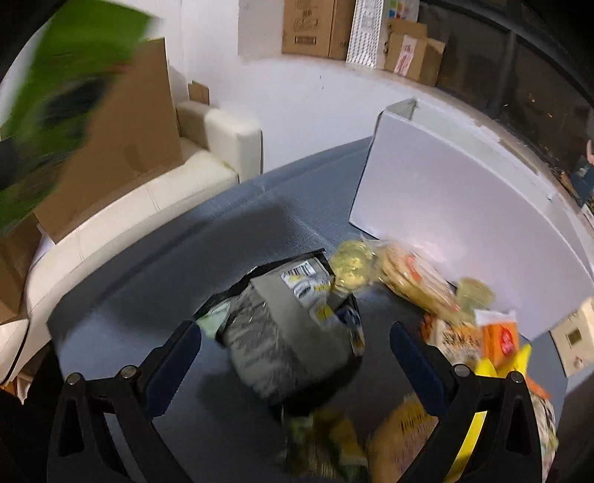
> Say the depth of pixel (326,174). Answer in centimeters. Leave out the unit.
28.2
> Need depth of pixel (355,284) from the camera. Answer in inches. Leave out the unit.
7.0
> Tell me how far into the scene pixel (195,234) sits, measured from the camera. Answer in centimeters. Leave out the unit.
20.7
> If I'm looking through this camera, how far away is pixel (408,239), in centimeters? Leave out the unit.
19.3
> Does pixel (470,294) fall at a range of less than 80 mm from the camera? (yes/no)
No
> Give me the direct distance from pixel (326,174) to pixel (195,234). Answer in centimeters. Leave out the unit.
17.9
